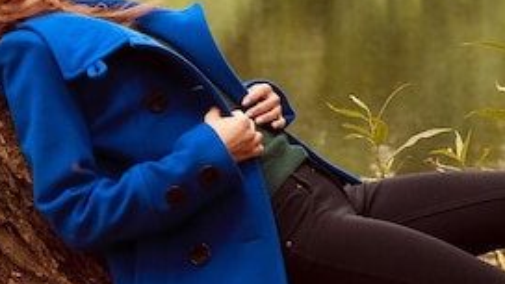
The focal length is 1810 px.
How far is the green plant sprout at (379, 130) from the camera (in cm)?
466.8
